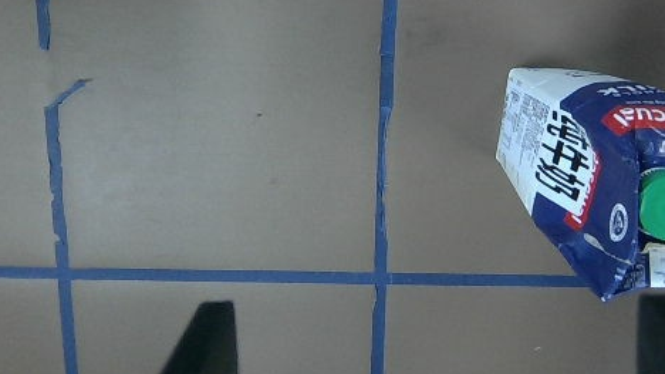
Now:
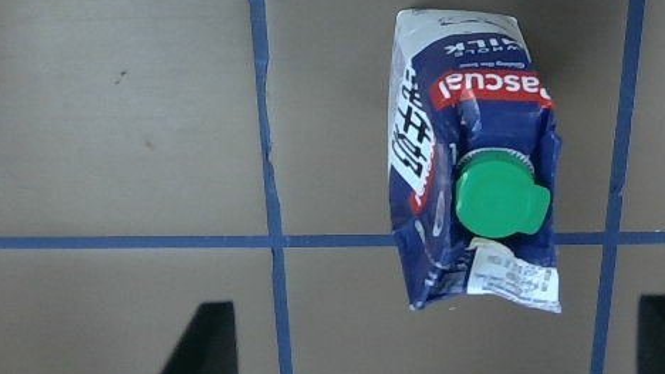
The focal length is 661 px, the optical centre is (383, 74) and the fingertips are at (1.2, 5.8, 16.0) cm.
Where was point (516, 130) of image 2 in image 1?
out of view
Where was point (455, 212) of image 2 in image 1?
[639, 218]
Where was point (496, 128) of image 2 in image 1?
out of view
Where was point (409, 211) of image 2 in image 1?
[568, 228]
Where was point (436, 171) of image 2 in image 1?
[601, 192]
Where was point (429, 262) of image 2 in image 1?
[616, 261]
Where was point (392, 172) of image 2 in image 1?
[539, 199]
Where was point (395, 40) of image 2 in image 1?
[512, 92]
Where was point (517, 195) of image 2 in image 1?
out of view
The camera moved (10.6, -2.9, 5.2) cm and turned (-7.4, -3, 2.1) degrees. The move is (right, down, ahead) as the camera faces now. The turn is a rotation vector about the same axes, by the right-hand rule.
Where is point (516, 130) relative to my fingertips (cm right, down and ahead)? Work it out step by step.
Same point in image 1: out of view, so can't triangulate
Depth by eye ≈ 25.3 cm
Right of the camera = (x − centre x) × depth ÷ focal length = (516 − 383) × 25.3 ÷ 661 = 5.1 cm
Down from the camera = (y − centre y) × depth ÷ focal length = (130 − 74) × 25.3 ÷ 661 = 2.1 cm
Offset = (right, down, depth) − fingertips = (5.1, 2.1, 25.3) − (1.2, 5.8, 16.0) = (3.9, -3.7, 9.3) cm
Would closing now pinch that exact spot? no
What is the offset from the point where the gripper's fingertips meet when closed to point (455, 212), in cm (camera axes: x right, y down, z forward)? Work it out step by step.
Same point in image 1: (639, 218)
Lens distortion: small
With the camera's turn undone = (639, 218) rotated by (7.4, 3, -2.1) degrees = (678, 123)
Parallax in x = 678 − 455 = 223 px
Pixels from centre = 678 − 383 = 295 px
Depth = (focal length × move right − pixels from centre × move ahead) ÷ parallax = (661 × 10.6 − 295 × 5.2) ÷ 223 = (7006.6 − 1534) ÷ 223 = 5472.6 ÷ 223 = 24.5 cm
Right of the camera = (x − centre x) × depth ÷ focal length = (455 − 383) × 24.5 ÷ 661 = 2.7 cm
Down from the camera = (y − centre y) × depth ÷ focal length = (212 − 74) × 24.5 ÷ 661 = 5.1 cm
Offset = (right, down, depth) − fingertips = (2.7, 5.1, 24.5) − (1.2, 5.8, 16.0) = (1.5, -0.7, 8.5) cm
Would closing now pinch that exact spot? no
